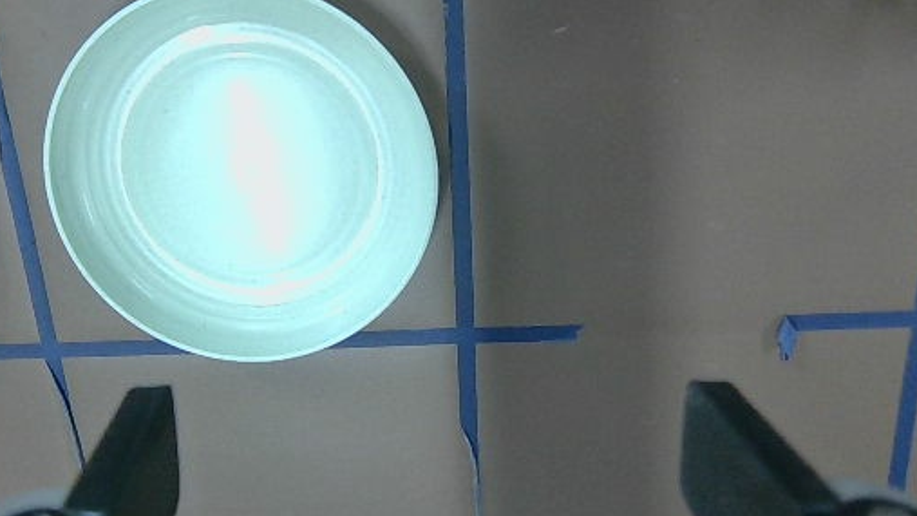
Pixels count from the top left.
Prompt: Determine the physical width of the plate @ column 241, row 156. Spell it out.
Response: eight inches

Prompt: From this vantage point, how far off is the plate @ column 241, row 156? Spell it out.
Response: seventeen inches

